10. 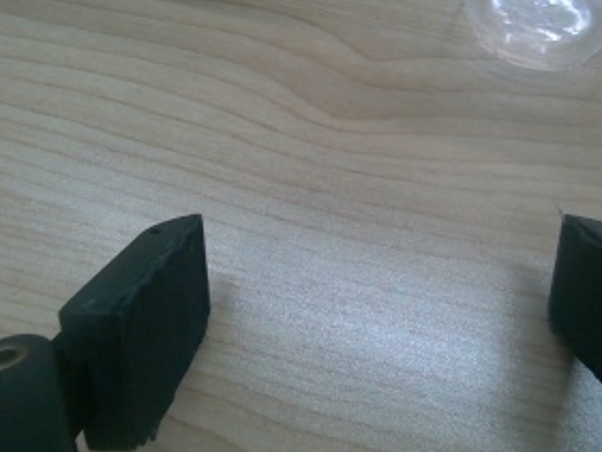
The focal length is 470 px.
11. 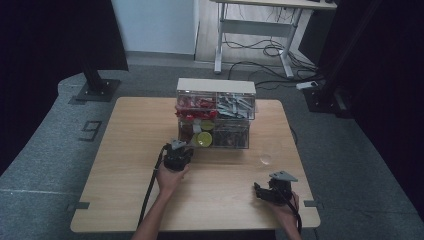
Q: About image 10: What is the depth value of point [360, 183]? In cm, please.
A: 11.9
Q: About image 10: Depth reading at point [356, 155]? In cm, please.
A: 12.3
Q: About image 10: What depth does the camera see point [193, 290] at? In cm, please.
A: 8.5
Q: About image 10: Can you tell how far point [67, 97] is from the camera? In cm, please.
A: 14.1
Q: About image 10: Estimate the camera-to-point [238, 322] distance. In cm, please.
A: 10.5
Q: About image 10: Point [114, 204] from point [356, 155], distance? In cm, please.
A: 6.3
